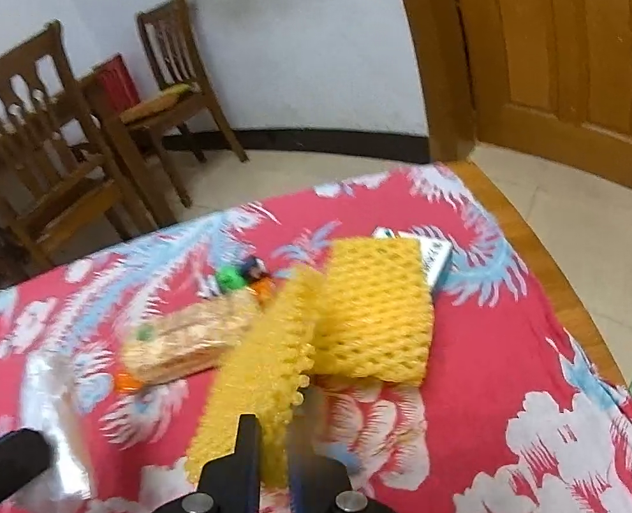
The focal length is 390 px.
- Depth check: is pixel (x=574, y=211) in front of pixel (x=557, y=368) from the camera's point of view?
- No
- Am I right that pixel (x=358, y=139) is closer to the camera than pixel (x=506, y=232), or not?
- No
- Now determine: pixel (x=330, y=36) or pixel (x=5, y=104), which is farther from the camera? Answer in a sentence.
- Of pixel (x=330, y=36) and pixel (x=5, y=104), the more distant from the viewpoint is pixel (x=330, y=36).
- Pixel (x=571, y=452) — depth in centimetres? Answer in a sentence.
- Pixel (x=571, y=452) sits 13.1 cm from the camera.
